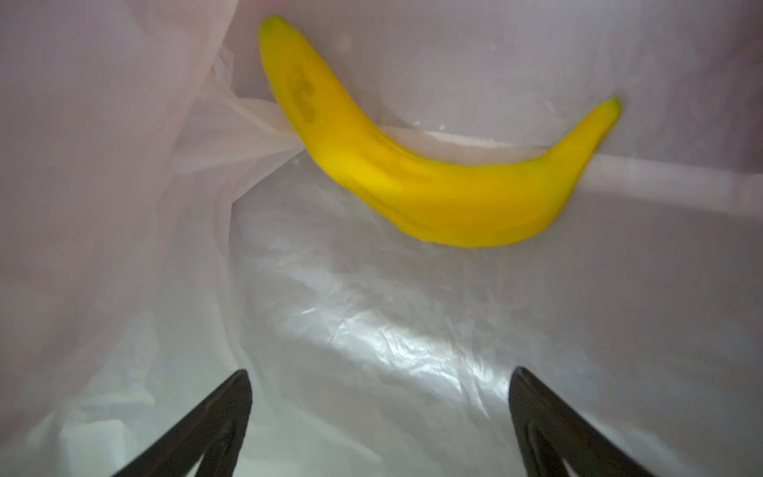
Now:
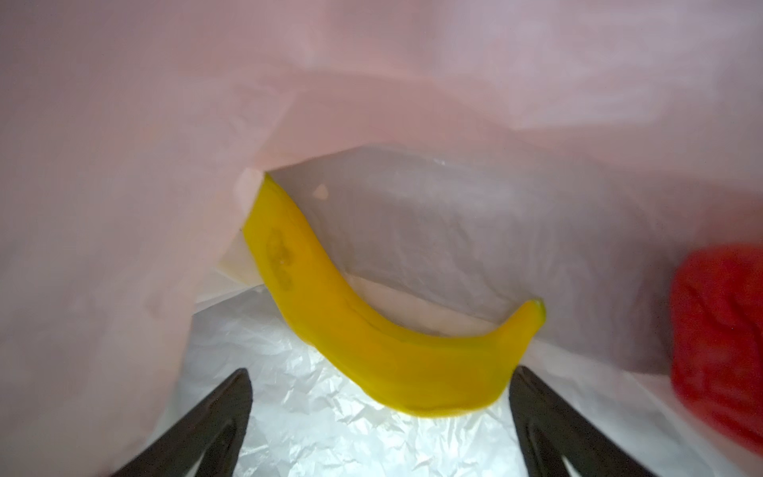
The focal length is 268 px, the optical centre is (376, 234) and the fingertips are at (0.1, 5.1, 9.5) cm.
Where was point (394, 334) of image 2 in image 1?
[428, 165]
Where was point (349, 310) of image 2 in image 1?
[375, 140]
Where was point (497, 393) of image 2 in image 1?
[552, 211]
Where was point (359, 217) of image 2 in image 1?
[386, 59]
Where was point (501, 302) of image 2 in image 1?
[559, 121]
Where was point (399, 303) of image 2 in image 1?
[436, 147]
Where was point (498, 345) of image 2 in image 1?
[554, 158]
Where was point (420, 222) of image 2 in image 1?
[456, 44]
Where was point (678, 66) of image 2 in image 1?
out of view
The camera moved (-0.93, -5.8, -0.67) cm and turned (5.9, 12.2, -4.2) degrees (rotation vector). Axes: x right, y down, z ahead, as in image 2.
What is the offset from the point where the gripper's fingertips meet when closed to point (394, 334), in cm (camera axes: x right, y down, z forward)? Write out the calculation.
Match in image 1: (428, 165)
Lens distortion: small, but non-square pixels can throw off triangulation
Depth ≈ 12.4 cm
Right of the camera ≈ 0.8 cm
Down from the camera ≈ 4.3 cm
From the fingertips = (right, down, depth) − fingertips = (0.8, 4.3, 12.4) − (0.1, 5.1, 9.5) = (0.7, -0.8, 2.9) cm
If I closed now, would that point be between the fingertips? no
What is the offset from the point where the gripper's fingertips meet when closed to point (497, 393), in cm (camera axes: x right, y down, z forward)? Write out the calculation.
Match in image 1: (552, 211)
Lens distortion: small, but non-square pixels can throw off triangulation
Depth ≈ 12.0 cm
Right of the camera ≈ 5.4 cm
Down from the camera ≈ 6.7 cm
From the fingertips = (right, down, depth) − fingertips = (5.4, 6.7, 12.0) − (0.1, 5.1, 9.5) = (5.3, 1.6, 2.5) cm
If I closed now, would that point be between the fingertips? no
